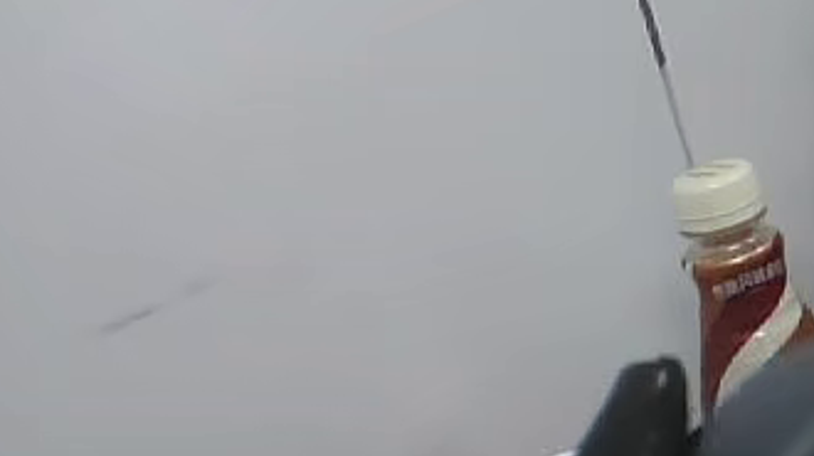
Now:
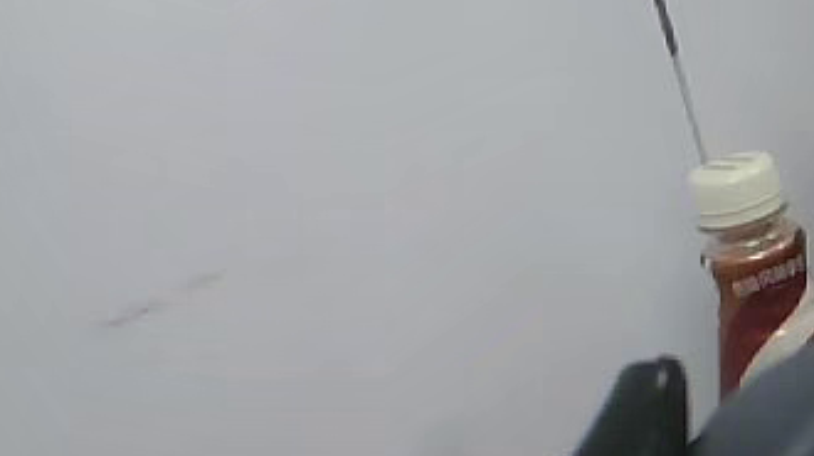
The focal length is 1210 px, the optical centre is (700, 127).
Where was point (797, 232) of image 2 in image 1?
[776, 237]
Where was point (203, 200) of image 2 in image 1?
[199, 208]
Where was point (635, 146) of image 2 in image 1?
[622, 154]
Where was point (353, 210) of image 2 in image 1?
[346, 217]
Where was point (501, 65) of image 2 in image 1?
[491, 75]
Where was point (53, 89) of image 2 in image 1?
[53, 100]
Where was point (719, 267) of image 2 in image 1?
[700, 270]
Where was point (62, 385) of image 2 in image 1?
[62, 387]
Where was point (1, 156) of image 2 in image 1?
[3, 165]
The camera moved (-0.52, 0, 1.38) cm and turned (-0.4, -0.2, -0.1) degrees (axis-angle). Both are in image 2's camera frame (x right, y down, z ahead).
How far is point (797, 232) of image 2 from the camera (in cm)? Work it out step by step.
Match in image 1: (776, 237)
Lens distortion: small
With the camera's turn undone = (776, 237) rotated by (0.4, 0.2, 0.1) degrees = (780, 229)
Disparity in x = 780 - 797 = -17 px
Pixels from centre = 780 - 700 = 80 px
Depth = (focal length * move right - pixels from centre * move ahead) / disparity = (1210 * (-0.52) - 80 * 1.38) / (-17) = (-629.2 - 110.4) / (-17) = -739.6 / (-17) = 43.5 cm
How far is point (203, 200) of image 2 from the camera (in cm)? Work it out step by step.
Match in image 1: (199, 208)
Lens distortion: small
With the camera's turn undone = (199, 208) rotated by (0.4, 0.2, 0.1) degrees = (204, 199)
Disparity in x = 204 - 203 = 1 px, too small to triangulate
Estimated depth: about 45.2 cm
